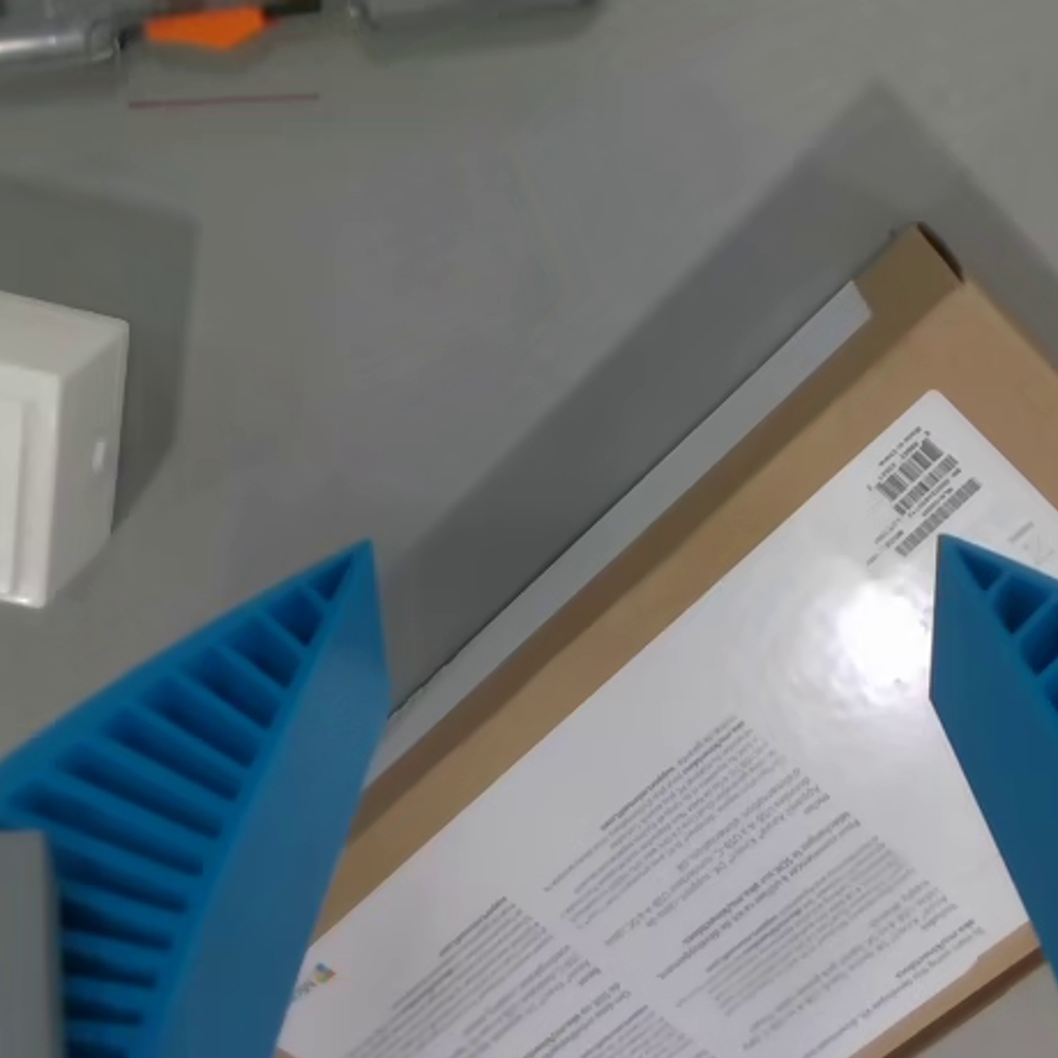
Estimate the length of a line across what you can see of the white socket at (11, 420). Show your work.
Real size ≈ 7.6 cm
Opposite edges: (0, 601), (19, 295)
Size in pixels = sqrt((19 - 0)^2 + (601 - 295)^2) = 307 px
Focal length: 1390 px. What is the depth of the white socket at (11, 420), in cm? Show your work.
Distance from the camera = focal length * real size / size in pixels = 1390 * 7.6 / 307 = 34.4 cm
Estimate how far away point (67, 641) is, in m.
0.392
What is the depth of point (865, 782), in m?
0.343
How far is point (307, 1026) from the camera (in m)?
0.376
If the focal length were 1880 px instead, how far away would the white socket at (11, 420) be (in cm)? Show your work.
Distance from the camera = focal length * real size / size in pixels = 1880 * 7.6 / 307 = 46.5 cm
